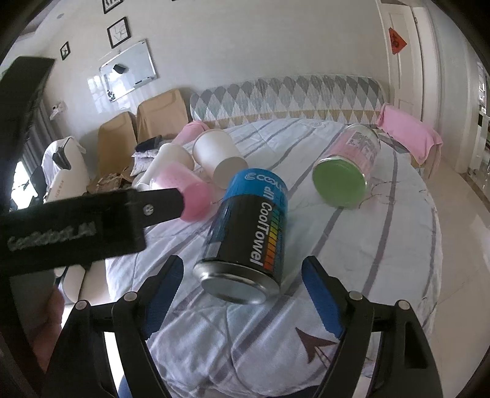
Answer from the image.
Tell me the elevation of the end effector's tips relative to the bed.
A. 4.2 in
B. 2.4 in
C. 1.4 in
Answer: C
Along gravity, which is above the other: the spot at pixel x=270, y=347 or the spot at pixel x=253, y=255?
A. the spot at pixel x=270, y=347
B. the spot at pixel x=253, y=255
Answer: B
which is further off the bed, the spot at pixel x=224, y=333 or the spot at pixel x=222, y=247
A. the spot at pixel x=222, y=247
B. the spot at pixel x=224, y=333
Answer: A
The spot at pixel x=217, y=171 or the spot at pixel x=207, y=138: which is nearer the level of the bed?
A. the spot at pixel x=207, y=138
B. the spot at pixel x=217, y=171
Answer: B
